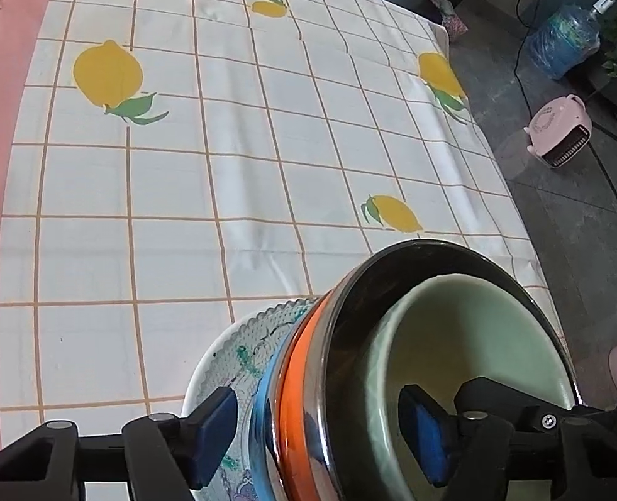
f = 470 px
Estimate the camera's range to pixel (12, 188).
Answer: 8.1 inches
Say how far pixel (591, 56) is from pixel (12, 188).
Answer: 106.6 inches
From the camera, how far is pixel (494, 32)?
Answer: 74.1 inches
How far into the scene is pixel (4, 150), counting from the camera?
Answer: 8.3 inches
closest to cam between pixel (91, 324) and pixel (224, 7)?
Answer: pixel (91, 324)
the camera and pixel (591, 56) less than 40 inches apart? Yes or no?
Answer: no
Depth reading at pixel (594, 380)?
Answer: 40.9 inches
